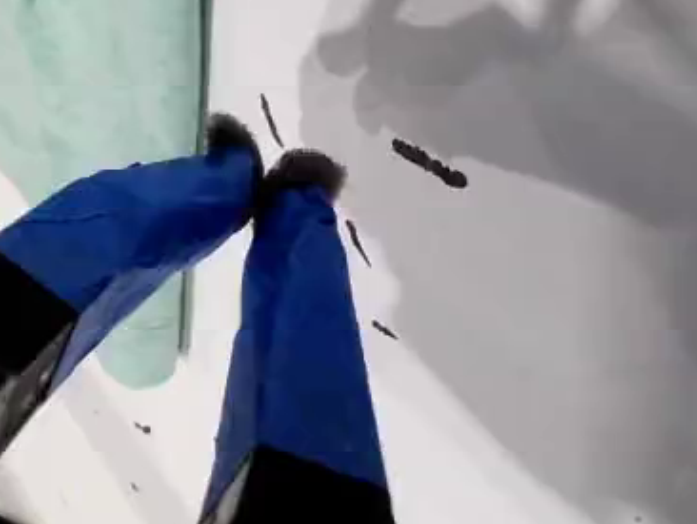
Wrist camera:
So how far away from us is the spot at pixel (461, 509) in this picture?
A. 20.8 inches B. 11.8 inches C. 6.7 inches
C
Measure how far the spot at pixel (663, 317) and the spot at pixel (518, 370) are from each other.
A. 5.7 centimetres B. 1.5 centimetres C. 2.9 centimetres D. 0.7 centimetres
C
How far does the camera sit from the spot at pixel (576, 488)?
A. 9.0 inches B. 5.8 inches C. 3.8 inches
B
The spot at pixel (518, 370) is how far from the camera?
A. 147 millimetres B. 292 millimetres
A
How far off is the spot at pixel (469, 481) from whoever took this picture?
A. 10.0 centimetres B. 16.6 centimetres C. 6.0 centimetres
B
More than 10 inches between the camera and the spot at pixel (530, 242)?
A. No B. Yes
A
